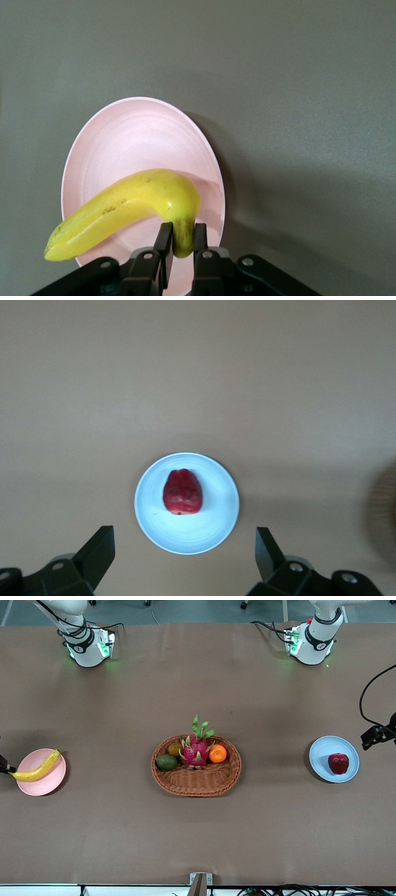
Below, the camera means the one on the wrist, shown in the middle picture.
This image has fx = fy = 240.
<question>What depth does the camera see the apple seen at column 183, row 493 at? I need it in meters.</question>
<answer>Estimated at 0.411m.</answer>
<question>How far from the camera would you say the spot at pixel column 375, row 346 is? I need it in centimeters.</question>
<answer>Roughly 45.5cm.</answer>
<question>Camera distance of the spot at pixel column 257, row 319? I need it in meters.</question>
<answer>Roughly 0.462m.</answer>
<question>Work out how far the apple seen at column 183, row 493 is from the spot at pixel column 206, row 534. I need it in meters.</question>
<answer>Best guess: 0.119m.</answer>
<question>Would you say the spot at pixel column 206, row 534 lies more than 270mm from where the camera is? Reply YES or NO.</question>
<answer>YES</answer>
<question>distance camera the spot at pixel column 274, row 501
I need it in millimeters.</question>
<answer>I'd estimate 477mm.</answer>
